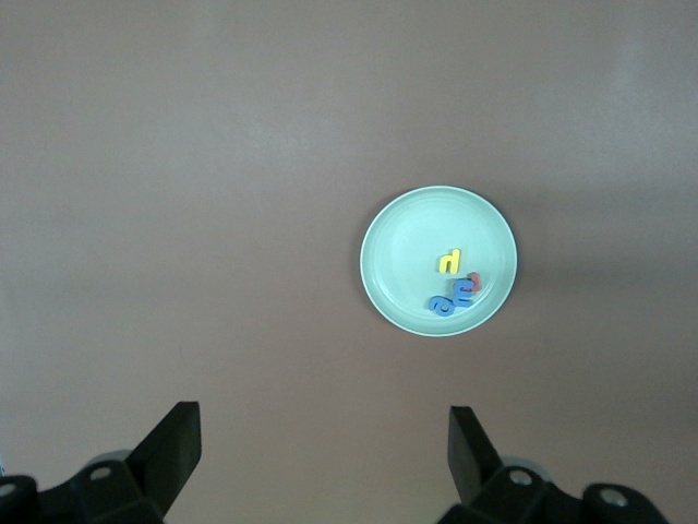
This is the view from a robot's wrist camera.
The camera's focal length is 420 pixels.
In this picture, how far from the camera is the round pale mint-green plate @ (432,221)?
The depth is 21.9 inches.
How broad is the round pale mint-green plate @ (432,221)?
Somewhere near 7.9 inches.
